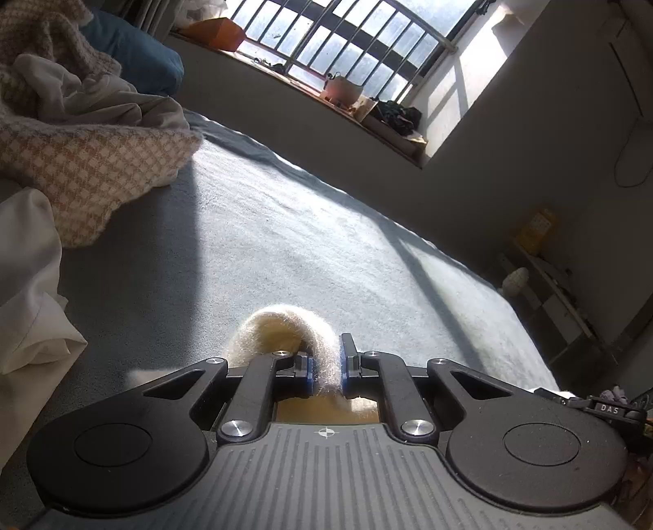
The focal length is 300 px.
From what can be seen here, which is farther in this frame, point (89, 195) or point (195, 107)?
point (195, 107)

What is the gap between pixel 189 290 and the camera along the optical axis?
0.28 metres

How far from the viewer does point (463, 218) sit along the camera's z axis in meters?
1.53

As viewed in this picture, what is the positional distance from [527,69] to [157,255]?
1.75m

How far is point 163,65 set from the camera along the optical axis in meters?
0.46

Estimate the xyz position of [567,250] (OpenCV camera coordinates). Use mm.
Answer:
(1551, -126, 1556)

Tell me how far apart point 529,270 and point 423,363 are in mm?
1412

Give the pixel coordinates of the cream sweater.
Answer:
[281,330]

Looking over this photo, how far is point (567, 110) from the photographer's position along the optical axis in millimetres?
1156

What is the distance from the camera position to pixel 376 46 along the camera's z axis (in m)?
1.62

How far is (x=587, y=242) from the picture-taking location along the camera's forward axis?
144.4 cm

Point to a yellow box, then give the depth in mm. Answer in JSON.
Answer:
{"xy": [536, 230], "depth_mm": 1445}

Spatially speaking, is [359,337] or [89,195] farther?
[359,337]

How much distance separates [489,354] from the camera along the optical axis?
0.56 metres

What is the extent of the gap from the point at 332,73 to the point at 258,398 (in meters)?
2.08

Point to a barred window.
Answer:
(347, 37)

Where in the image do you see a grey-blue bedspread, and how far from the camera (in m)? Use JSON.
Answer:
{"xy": [286, 244], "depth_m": 0.439}

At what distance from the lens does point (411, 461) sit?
0.167ft

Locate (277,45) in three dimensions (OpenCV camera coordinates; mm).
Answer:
(-347, -1464, 1573)

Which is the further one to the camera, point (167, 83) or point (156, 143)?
point (167, 83)

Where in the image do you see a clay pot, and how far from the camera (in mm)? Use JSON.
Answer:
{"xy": [341, 87], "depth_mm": 1521}

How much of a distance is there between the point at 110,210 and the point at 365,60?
2.02 meters
